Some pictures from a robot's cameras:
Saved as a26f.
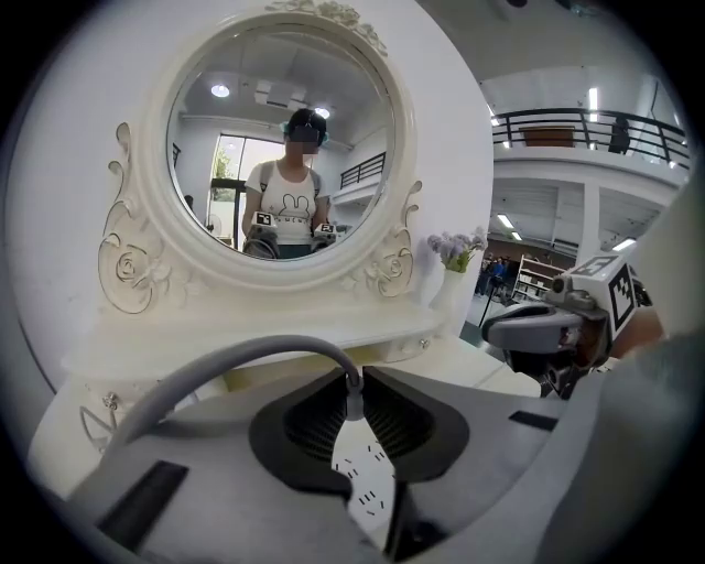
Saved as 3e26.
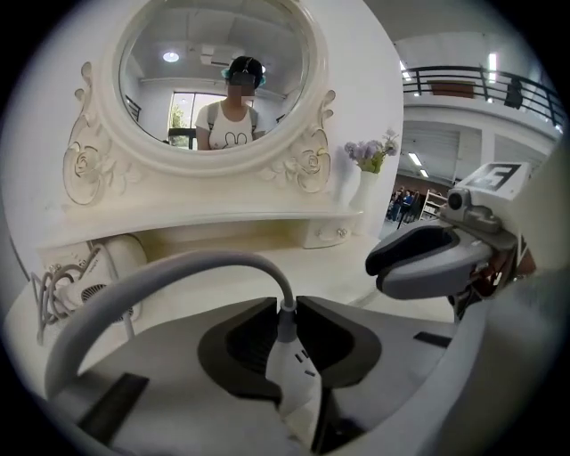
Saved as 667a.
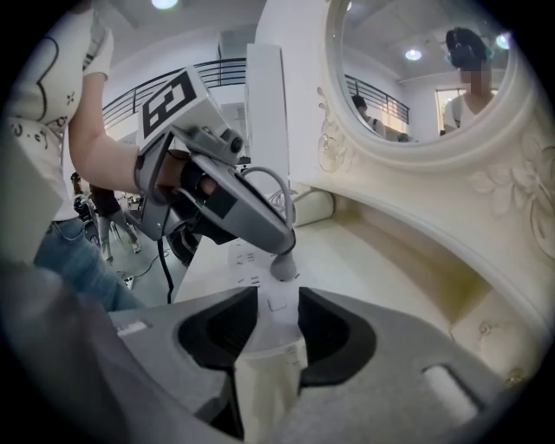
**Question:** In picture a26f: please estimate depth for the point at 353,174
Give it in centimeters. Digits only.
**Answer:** 32.5

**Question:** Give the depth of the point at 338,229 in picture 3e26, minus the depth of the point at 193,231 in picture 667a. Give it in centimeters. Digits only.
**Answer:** 16.2

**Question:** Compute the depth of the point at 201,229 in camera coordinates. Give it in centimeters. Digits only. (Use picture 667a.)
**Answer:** 14.0

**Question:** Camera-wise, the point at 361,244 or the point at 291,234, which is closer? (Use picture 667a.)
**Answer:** point at 291,234

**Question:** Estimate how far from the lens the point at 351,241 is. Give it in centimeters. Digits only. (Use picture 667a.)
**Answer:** 23.1

